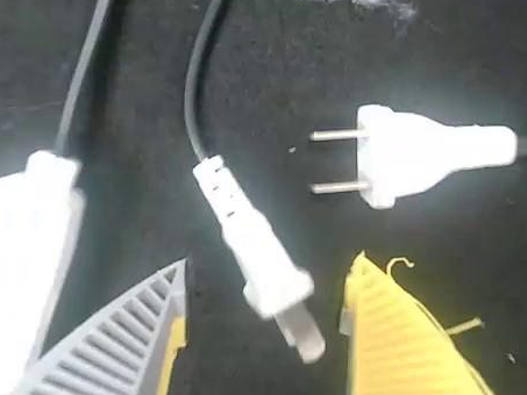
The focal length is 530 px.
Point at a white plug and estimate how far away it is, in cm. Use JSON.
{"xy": [406, 151], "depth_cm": 11.9}
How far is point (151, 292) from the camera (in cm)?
11.0
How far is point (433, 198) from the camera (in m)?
0.132
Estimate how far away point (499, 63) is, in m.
0.125
